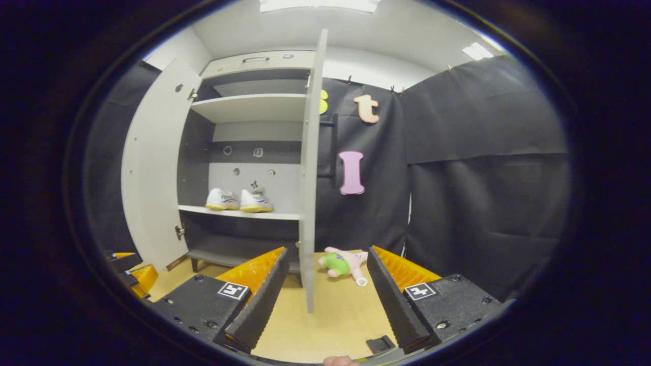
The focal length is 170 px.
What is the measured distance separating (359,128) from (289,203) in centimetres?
72.8

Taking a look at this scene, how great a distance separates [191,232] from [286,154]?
586 mm

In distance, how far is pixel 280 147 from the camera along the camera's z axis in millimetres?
714

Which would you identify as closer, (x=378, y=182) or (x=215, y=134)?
(x=215, y=134)

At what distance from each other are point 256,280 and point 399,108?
143.2 cm

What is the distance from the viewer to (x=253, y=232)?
0.705 metres

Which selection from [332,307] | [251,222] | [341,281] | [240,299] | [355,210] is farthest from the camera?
[355,210]

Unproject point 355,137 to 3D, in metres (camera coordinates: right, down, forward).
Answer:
(0.189, -0.374, 1.026)

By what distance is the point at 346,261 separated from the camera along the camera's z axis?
645mm

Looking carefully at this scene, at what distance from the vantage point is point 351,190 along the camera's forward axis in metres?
0.986

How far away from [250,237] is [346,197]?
61.9 cm

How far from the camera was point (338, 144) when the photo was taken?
0.991 meters

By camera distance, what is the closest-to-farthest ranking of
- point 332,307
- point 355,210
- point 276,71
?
point 332,307 < point 276,71 < point 355,210

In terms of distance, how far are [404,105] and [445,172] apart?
0.706 meters

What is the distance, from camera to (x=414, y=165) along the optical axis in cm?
103.1

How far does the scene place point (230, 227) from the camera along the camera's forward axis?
0.685m

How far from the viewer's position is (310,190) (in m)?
0.231

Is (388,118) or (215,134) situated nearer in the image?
(215,134)

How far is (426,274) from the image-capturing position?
0.269 ft

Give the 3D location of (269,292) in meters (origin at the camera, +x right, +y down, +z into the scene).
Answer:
(-0.038, 0.079, 0.082)

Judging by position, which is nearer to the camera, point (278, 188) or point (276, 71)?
point (276, 71)

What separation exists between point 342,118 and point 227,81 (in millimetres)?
768

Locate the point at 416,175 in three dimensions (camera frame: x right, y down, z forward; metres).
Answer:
(0.628, -0.096, 1.021)
